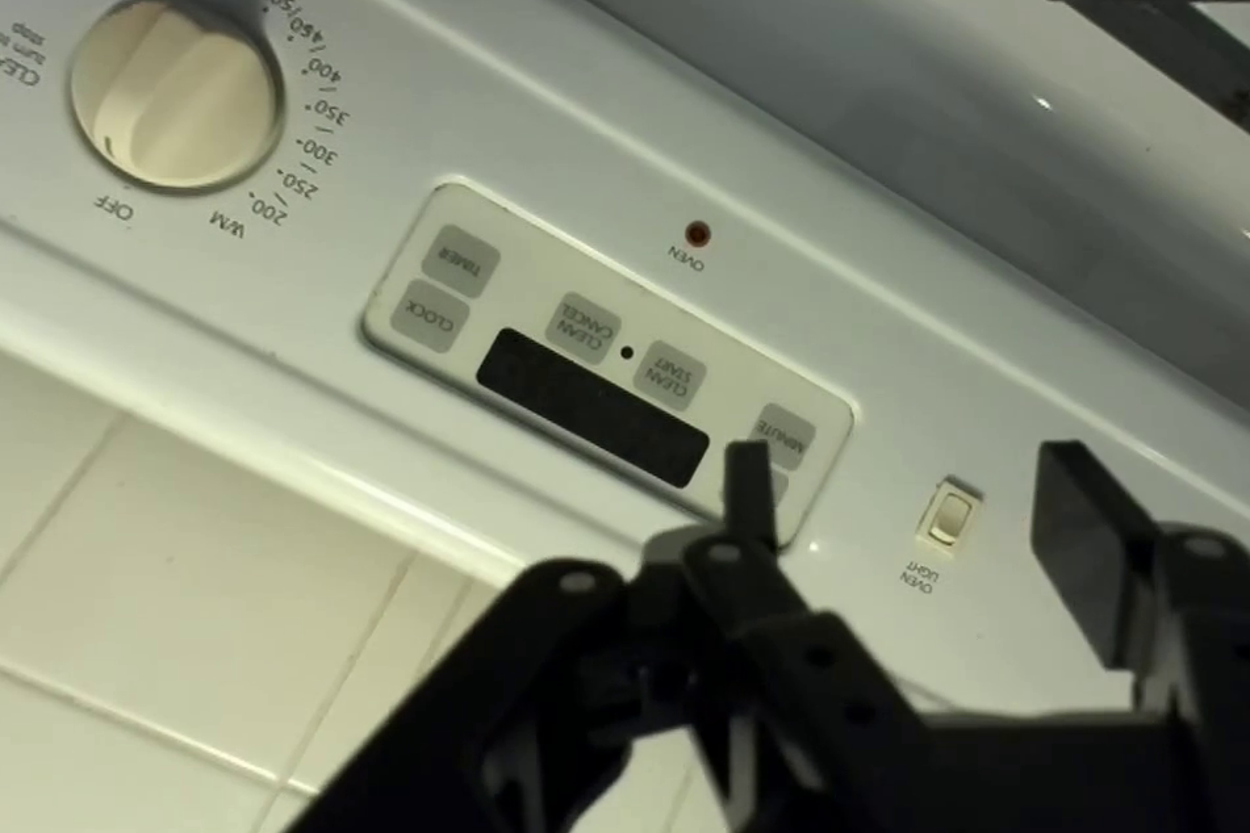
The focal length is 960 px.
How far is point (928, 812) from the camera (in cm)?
7.4
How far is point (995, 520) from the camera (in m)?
0.314
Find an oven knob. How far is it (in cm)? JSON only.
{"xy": [175, 90], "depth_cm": 24.6}
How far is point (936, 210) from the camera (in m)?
0.408
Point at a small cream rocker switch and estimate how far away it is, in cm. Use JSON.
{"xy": [949, 518], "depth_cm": 31.1}
